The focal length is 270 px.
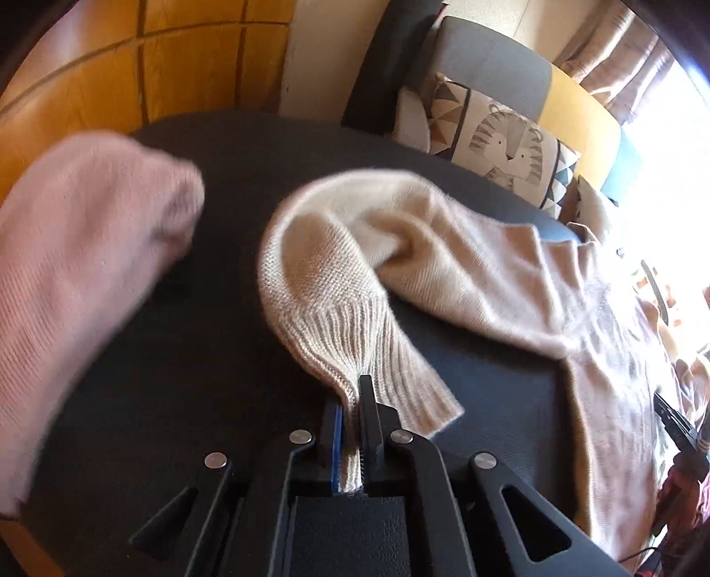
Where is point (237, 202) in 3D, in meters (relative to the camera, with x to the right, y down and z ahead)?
(-0.088, -0.085, 0.189)

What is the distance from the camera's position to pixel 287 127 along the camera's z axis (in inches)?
11.49

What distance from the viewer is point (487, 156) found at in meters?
0.57

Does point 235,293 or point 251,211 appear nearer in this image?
point 235,293

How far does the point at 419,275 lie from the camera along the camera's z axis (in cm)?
17.9

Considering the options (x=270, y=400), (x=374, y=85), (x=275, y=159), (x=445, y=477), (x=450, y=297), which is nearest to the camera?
(x=445, y=477)

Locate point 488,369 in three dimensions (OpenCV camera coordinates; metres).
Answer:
(0.090, 0.038, 0.159)

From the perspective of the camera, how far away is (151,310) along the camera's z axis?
12.9 cm

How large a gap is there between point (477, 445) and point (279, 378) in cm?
11.5

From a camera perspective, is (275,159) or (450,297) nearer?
(450,297)

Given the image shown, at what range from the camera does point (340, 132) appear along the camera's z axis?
306 mm

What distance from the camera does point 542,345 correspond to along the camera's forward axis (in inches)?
6.87

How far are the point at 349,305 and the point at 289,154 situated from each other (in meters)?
0.21

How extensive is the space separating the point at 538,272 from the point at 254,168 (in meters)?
0.29

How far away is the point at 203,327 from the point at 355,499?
0.12 metres

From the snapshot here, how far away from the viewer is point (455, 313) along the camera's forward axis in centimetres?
17.4

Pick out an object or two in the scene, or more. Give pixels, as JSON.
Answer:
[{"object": "pink knit garment", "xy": [80, 248]}]

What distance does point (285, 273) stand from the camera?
0.12 meters
